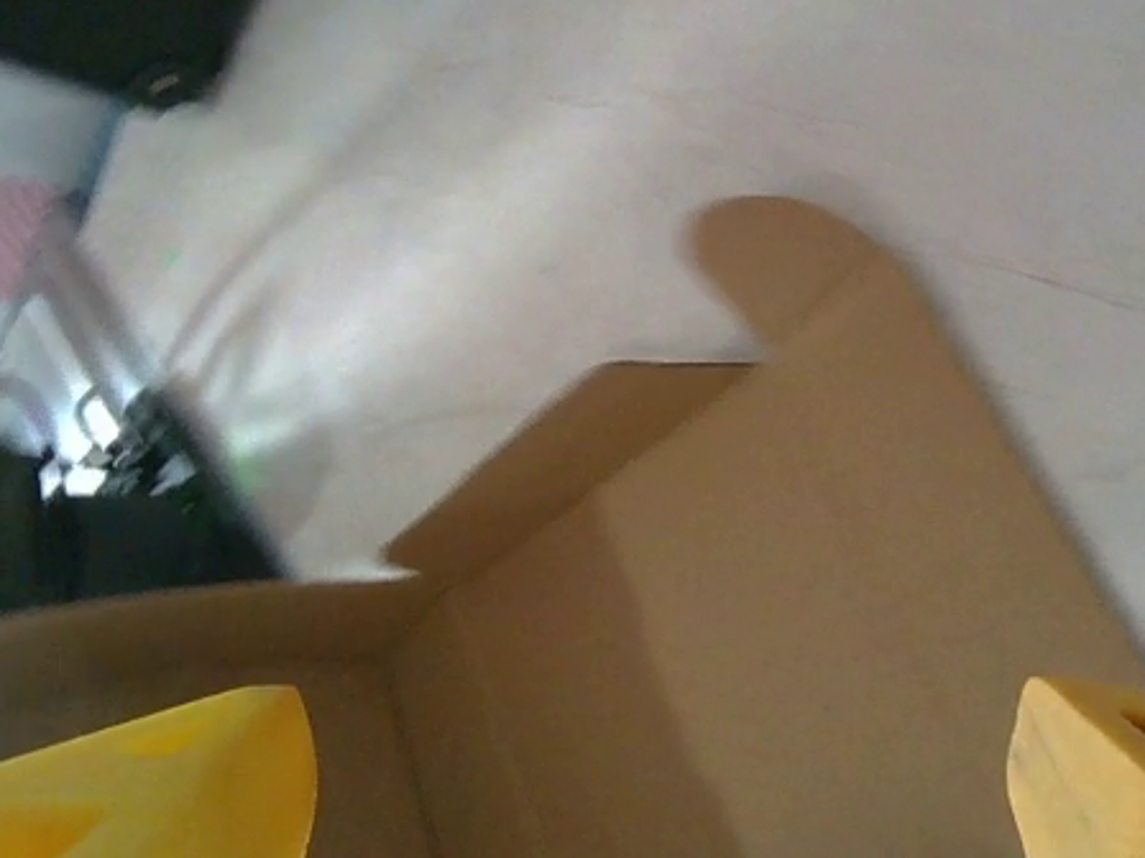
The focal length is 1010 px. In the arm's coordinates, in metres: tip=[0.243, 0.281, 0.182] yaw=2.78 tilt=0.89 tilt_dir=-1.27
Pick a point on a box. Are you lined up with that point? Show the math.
Box: at (673, 713)
Spot straight below the gripper: (1114, 630)
Error right in the picture ~ -0.127 m
Error up in the picture ~ -0.028 m
Picture right, in the arm's axes = (cos(yaw), sin(yaw)) = (cos(2.78), sin(2.78)) = (-0.935, 0.354)
Picture up, in the arm's axes = (-sin(yaw), cos(yaw)) = (-0.354, -0.935)
Move = error right * picture right + error up * picture up = -0.127 * (-0.935, 0.354) + (-0.028) * (-0.354, -0.935) = (0.129, -0.019) m
New position = tip + move = (0.243, 0.281) + (0.129, -0.019) = (0.372, 0.262) m
Distance to move = sqrt(0.129**2 + (-0.019)**2) = 0.130 m
Lined up (within 0.02 m)? 0.130 >= 0.02, so no
